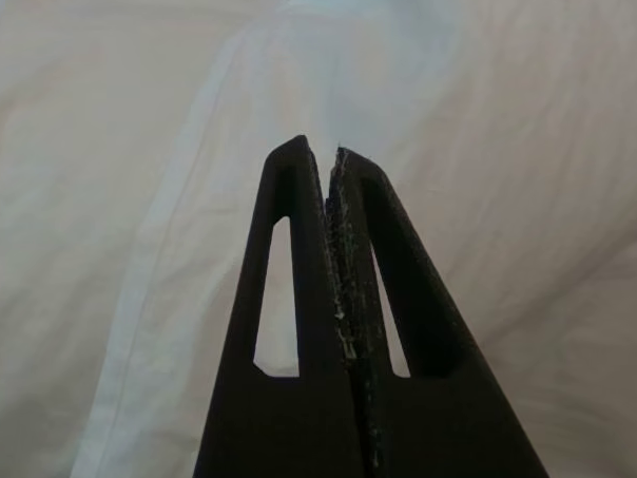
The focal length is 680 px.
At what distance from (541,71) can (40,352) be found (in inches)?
9.50

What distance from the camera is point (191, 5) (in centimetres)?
36.7

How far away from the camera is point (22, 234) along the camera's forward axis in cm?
28.6

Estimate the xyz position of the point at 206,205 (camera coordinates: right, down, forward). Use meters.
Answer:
(-0.047, -0.014, 0.282)

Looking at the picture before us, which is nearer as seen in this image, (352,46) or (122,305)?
(122,305)

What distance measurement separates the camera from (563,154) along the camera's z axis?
28.9cm

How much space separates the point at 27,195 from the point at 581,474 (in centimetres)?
38.0

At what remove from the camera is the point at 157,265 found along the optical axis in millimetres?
275

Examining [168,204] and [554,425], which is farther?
[554,425]

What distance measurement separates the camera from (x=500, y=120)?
0.282 m

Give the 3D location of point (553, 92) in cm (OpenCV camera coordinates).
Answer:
(9.7, -6.1, 28.8)

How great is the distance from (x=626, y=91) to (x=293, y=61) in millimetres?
146

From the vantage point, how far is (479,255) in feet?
0.937

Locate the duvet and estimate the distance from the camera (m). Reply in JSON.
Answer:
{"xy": [22, 135], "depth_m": 0.300}

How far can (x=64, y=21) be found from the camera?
0.342 meters

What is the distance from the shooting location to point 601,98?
0.294 metres

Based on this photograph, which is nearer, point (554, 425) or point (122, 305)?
point (122, 305)

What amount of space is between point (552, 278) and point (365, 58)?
0.414 ft
